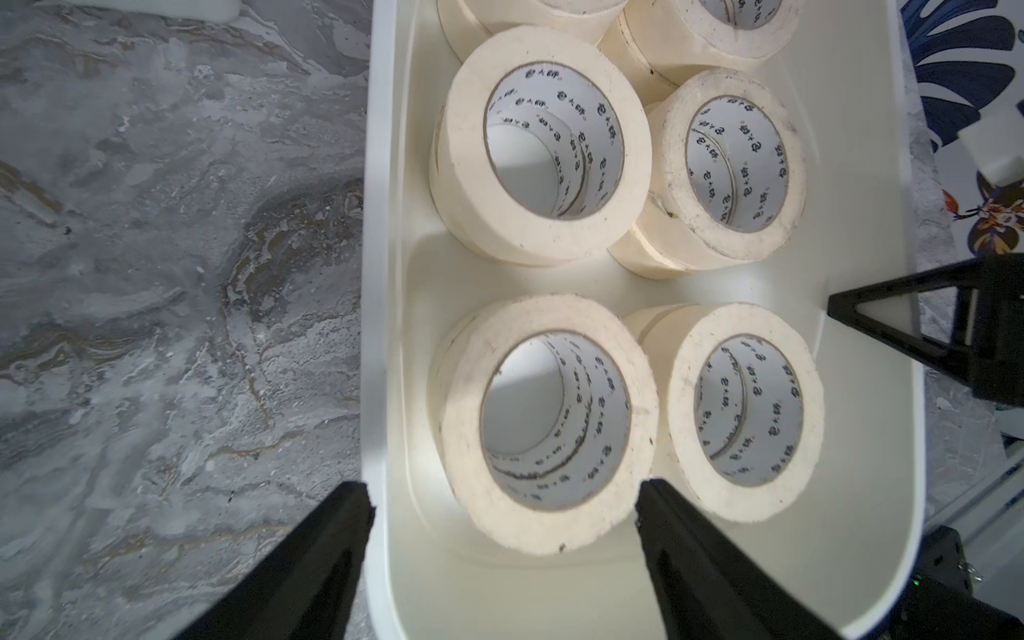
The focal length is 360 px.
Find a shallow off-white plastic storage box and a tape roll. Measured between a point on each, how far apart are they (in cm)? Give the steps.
Shallow off-white plastic storage box: pixel (872, 496), depth ≈ 24.6 cm
Tape roll: pixel (599, 428), depth ≈ 18.0 cm
Difference across the image ≈ 21.6 cm
Depth difference = 24.6 - 18.0 = 6.6 cm
Distance = sqrt(difference across the image^2 + depth difference^2) = sqrt(21.6^2 + 6.6^2) = 22.6 cm
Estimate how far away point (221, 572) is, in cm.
18.9
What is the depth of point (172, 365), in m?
0.190
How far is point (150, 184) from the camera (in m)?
0.193
